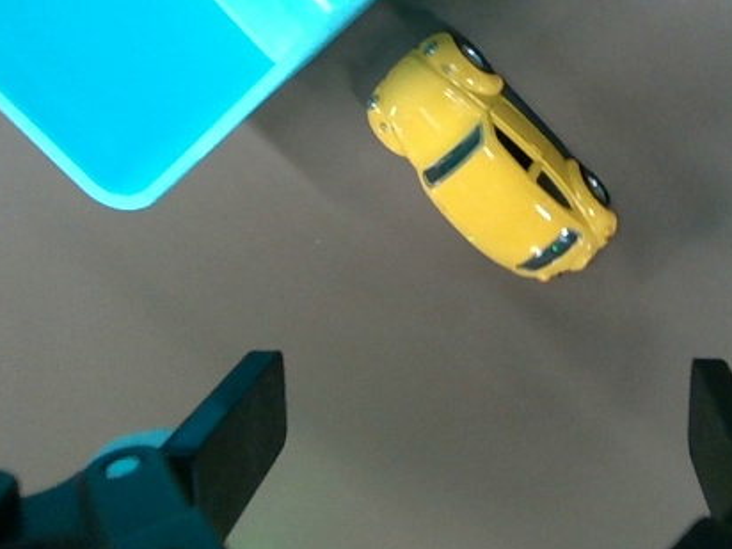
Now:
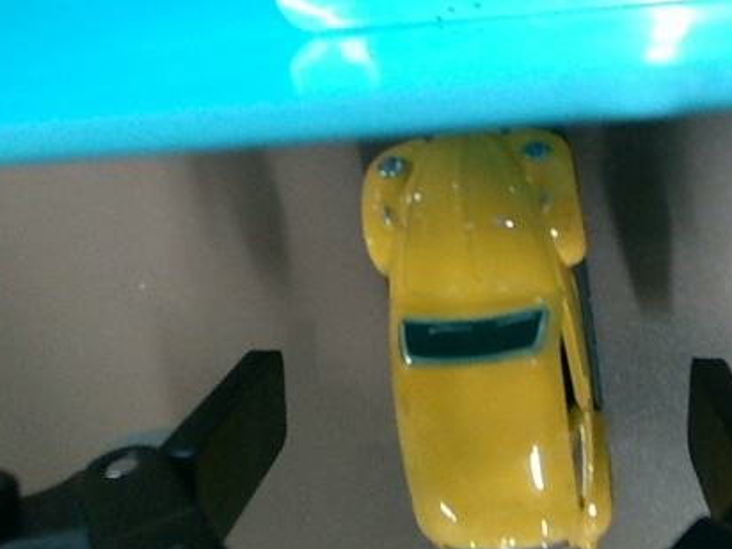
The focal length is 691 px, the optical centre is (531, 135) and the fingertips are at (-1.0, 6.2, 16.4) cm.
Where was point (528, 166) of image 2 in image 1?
[431, 59]
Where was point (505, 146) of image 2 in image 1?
[416, 56]
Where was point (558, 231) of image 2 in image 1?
[472, 79]
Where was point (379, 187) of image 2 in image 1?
[374, 116]
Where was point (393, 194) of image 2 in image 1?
[382, 115]
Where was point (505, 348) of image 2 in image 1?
[469, 152]
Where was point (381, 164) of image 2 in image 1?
[369, 104]
